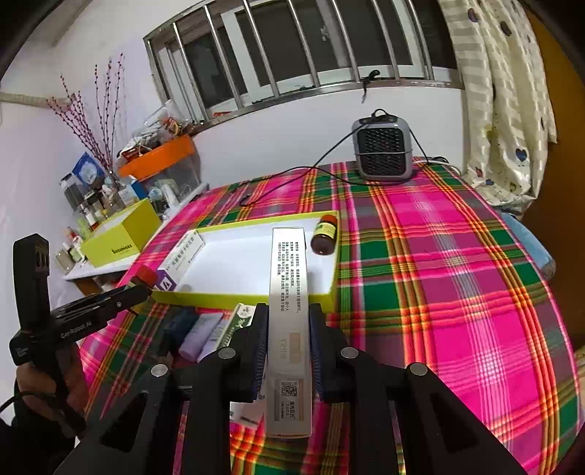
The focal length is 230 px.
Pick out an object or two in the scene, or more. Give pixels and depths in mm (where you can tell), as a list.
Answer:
- cluttered side shelf [109,204]: 783 mm
- tray [234,294]
- long silver-white box [288,292]: 126 mm

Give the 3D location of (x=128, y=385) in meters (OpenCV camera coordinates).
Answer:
(-0.215, 0.177, 0.201)

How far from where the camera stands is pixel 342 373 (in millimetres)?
72

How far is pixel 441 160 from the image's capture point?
0.461 m

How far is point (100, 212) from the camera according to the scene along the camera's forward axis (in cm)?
75.8

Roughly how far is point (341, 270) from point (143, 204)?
0.571m

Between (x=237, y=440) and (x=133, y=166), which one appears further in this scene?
(x=133, y=166)

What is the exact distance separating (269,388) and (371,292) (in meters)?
0.173

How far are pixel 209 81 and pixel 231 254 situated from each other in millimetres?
801

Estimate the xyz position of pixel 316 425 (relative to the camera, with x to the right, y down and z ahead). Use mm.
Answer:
(20, 140, 142)

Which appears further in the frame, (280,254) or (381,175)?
(381,175)

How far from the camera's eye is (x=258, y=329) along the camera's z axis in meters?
0.097

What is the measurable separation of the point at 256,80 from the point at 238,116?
165 millimetres

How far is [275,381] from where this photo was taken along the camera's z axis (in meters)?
0.094

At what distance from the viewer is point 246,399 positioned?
6.6 centimetres

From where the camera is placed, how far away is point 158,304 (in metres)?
0.316

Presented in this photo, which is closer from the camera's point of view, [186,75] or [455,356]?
[455,356]

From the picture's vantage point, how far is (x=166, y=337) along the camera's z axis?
8.99 inches
